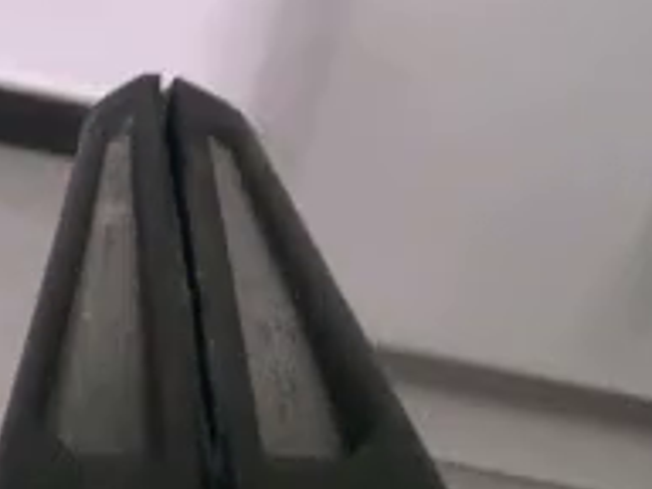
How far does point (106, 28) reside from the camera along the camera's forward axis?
2.376 feet

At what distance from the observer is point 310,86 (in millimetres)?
492

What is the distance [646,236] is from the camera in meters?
0.578

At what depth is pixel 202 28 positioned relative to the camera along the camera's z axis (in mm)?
727

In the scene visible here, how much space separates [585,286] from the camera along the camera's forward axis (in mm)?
611

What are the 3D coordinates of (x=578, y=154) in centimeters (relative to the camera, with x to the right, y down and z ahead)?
(10.8, -4.1, 53.1)

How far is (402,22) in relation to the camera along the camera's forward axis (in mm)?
466

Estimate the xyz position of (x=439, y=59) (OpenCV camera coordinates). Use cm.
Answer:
(4.5, -7.8, 48.4)

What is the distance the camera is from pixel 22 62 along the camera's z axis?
74.3 centimetres

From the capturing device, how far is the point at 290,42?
0.472 meters

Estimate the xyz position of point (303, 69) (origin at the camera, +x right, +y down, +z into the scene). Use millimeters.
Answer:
(-12, -76, 484)

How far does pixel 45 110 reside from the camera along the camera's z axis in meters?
0.771
